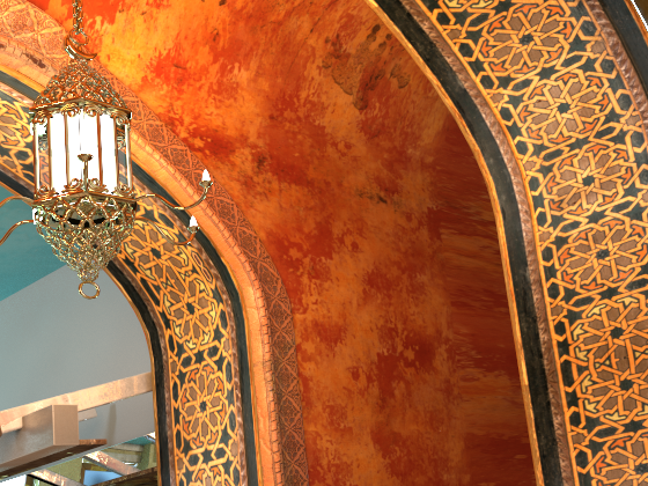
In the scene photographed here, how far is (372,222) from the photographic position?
7.67m

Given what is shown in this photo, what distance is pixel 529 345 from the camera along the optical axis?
4.88 metres

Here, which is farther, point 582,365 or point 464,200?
point 464,200

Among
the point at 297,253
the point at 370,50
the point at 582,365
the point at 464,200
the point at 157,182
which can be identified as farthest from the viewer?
the point at 464,200

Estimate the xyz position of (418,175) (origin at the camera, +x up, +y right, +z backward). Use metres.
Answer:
(0.56, 0.79, -8.20)

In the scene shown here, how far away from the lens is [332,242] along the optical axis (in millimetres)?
7305

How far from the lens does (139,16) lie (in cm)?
638

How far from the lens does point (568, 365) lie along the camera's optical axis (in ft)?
15.4

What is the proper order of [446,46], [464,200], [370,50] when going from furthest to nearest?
[464,200]
[370,50]
[446,46]

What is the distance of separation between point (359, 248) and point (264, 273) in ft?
3.31

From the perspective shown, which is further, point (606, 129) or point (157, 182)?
point (157, 182)

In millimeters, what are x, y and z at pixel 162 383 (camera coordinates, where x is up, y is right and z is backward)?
(-1005, -1107, -7186)

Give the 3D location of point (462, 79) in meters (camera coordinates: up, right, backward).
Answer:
(0.83, 0.70, -5.02)

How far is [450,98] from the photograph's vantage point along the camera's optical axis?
512cm

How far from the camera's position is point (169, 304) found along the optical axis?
7116 millimetres

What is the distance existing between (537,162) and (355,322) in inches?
102

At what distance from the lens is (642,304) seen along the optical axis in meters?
4.44

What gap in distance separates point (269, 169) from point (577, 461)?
3.37m

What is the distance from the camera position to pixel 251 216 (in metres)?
6.84

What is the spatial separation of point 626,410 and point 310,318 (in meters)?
2.92

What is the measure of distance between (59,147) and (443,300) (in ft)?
13.1

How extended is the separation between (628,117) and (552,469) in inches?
68.5

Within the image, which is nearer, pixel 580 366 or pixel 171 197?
pixel 580 366
